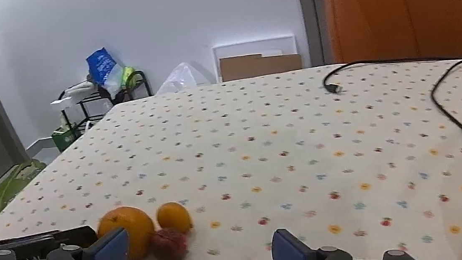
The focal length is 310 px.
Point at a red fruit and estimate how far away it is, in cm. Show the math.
Pixel: (170, 245)
Opposite edges: (150, 246), (187, 246)
Apparent size = 187 - 150 = 37 px
Physical size ≈ 2.6 cm
Distance = focal length * physical size / apparent size = 310 * 2.6 / 37 = 21.8 cm
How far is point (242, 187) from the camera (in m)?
0.259
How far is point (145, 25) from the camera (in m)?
1.683
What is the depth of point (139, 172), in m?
0.328
